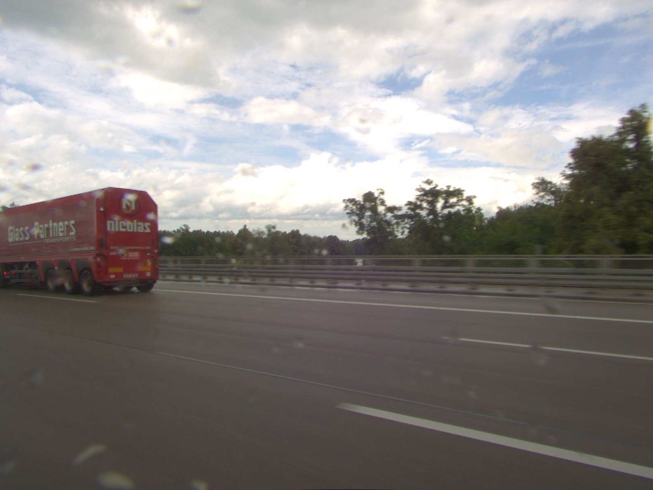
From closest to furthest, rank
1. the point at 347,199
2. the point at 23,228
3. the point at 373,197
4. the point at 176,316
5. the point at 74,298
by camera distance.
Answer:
the point at 176,316
the point at 74,298
the point at 23,228
the point at 347,199
the point at 373,197

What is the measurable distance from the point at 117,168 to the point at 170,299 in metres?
5.41

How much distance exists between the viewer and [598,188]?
29522 mm

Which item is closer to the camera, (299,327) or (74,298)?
(299,327)

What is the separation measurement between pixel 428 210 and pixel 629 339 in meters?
41.8

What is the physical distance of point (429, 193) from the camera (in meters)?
46.2

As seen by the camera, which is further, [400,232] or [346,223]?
[400,232]

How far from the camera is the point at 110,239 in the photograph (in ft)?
48.0

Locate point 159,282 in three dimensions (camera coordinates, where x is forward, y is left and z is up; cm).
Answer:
(1634, 665, -144)

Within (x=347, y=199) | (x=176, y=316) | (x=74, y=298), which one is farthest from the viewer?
(x=347, y=199)

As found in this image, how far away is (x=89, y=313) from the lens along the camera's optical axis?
10.4 m

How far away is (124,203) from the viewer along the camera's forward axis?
15.2 metres

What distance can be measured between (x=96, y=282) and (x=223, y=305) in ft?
20.4

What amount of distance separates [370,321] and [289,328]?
1928 millimetres

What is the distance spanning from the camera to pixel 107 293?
14.6 m

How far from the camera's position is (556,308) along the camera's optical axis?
10.8 m

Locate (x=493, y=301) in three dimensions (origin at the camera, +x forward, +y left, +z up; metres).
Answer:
(12.40, -5.28, -1.73)

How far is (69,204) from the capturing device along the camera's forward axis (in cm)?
1650

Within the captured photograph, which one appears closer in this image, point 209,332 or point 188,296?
point 209,332

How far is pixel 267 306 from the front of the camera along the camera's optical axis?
11.9 m

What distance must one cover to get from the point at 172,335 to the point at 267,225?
32.6m

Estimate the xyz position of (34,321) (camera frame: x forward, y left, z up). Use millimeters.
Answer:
(9387, 6611, -1670)

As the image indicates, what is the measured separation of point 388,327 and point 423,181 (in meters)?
39.9
